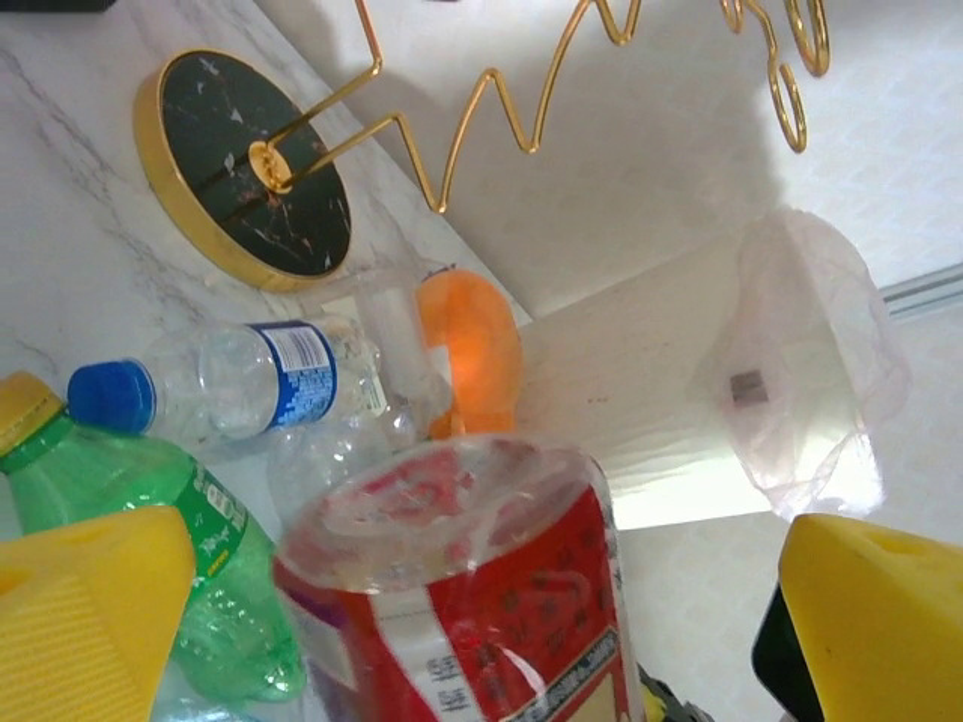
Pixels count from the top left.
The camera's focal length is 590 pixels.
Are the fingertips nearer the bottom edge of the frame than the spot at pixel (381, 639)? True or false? False
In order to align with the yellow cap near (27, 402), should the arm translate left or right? Left
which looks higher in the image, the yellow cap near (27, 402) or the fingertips The yellow cap near (27, 402)
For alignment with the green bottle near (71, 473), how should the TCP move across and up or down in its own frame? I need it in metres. 0.139 m left, 0.057 m down
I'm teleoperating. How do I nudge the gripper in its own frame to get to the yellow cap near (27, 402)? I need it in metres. 0.149 m left, 0.033 m down, 0.086 m forward
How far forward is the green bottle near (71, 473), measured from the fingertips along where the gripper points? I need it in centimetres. Approx. 8.0 cm
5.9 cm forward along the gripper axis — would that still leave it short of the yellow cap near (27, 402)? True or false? True
